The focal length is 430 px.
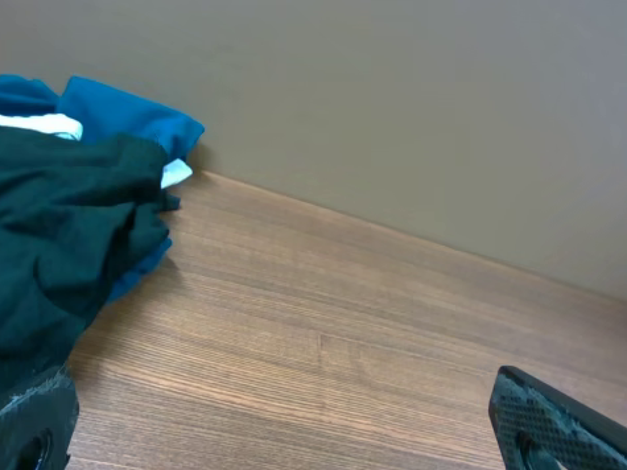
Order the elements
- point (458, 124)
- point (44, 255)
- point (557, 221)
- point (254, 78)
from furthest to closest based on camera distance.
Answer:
point (557, 221) → point (458, 124) → point (254, 78) → point (44, 255)

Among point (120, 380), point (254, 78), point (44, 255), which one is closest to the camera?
point (44, 255)

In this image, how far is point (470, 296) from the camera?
0.563m

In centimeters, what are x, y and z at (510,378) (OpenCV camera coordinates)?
(4.1, 3.0, 9.1)

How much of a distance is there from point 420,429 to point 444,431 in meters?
0.023

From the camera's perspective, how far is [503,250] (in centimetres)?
68.9

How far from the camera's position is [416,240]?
2.154 ft

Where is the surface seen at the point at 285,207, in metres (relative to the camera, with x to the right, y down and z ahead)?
(-0.039, -0.037, 0.588)

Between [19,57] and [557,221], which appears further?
[557,221]

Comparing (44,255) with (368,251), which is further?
(368,251)

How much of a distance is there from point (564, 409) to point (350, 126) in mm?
525

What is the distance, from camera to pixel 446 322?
487 mm

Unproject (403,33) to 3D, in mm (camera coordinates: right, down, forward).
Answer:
(105, -238, 512)

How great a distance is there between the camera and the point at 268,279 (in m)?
0.434

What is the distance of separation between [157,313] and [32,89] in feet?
1.117

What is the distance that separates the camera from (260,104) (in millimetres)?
552

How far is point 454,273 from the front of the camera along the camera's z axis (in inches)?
23.79

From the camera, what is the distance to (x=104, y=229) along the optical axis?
282 millimetres

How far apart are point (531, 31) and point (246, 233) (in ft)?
1.348

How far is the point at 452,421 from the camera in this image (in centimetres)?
35.7

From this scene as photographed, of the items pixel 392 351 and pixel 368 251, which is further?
pixel 368 251

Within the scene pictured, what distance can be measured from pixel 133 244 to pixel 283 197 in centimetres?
31.7

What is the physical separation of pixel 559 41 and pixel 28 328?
0.607 m
